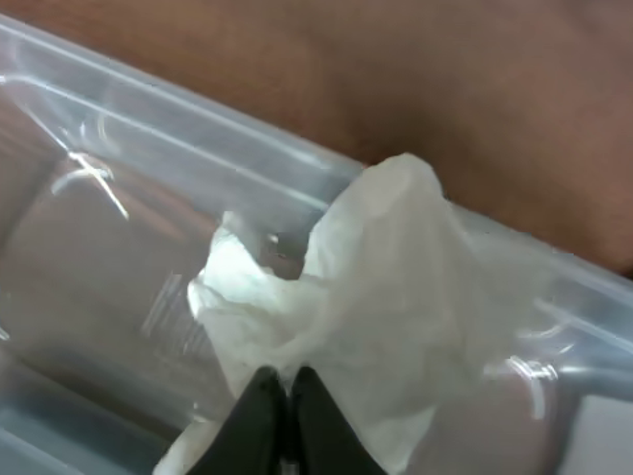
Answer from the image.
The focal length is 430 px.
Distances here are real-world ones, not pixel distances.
the spot at pixel (36,296) to the spot at pixel (339,79) straight line:
0.207m
the spot at pixel (339,79) depth:
0.258m
the spot at pixel (372,137) z-depth:
0.251m
more remote of the spot at pixel (467,122) and the spot at pixel (65,214):
The spot at pixel (467,122)
